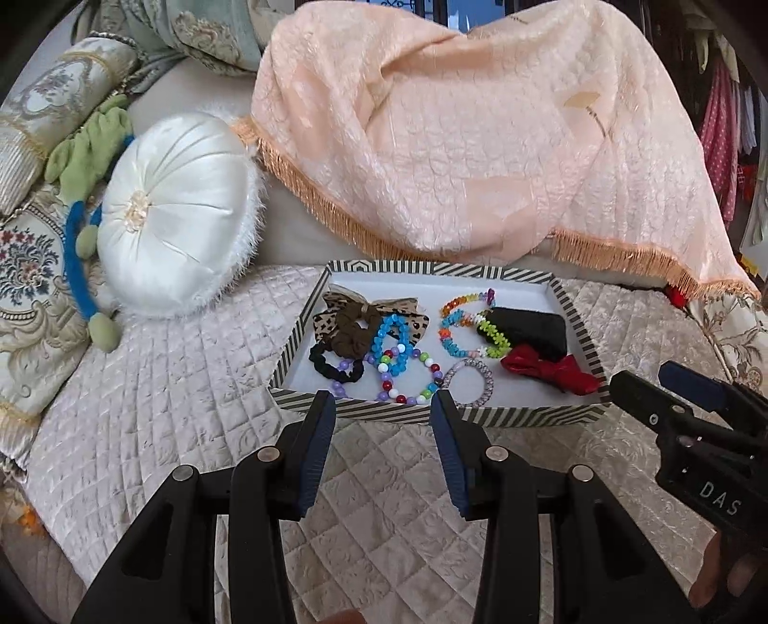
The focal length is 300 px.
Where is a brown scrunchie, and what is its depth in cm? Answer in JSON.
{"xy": [353, 341], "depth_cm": 30.3}
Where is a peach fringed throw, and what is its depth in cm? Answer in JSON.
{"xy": [425, 139], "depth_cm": 37.8}
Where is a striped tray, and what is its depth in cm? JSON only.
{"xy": [289, 399], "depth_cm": 25.7}
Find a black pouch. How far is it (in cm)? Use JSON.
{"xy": [542, 330], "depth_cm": 29.3}
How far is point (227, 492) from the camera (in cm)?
6.5
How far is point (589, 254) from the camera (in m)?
0.38
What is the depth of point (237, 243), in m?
0.38
